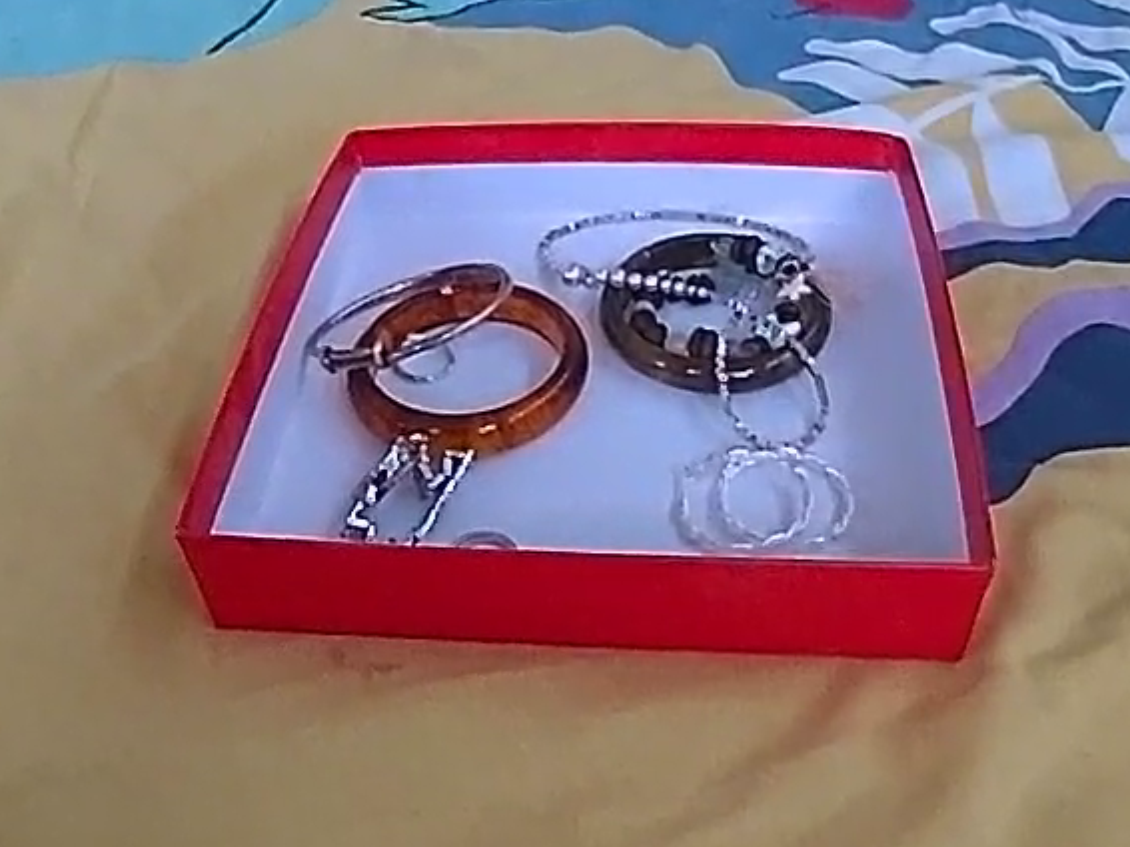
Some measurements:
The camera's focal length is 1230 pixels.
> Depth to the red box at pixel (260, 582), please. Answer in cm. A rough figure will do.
31 centimetres or so.
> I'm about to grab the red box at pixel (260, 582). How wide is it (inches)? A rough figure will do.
I'd say 8 inches.
